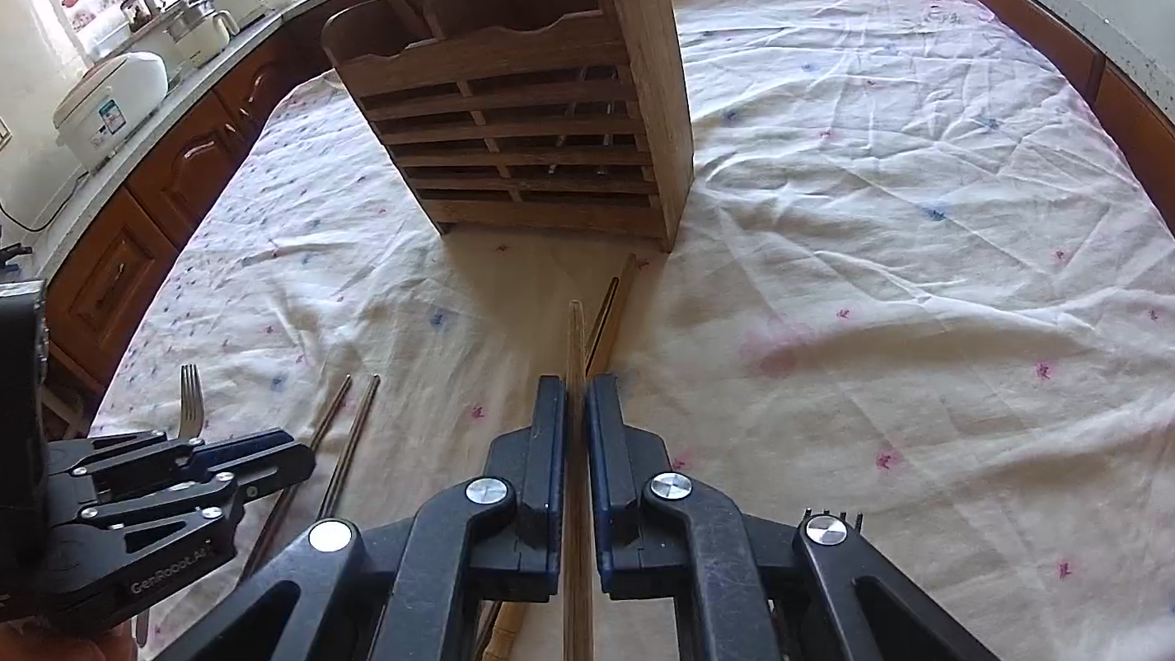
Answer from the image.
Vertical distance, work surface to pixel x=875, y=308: 0.0 in
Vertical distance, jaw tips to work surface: 2.3 in
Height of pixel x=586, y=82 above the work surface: 3.4 in
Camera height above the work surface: 6.9 in
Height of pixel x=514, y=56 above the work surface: 4.0 in
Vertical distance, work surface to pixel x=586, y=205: 0.9 in
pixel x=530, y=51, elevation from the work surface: 4.1 in
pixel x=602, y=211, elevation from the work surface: 0.8 in
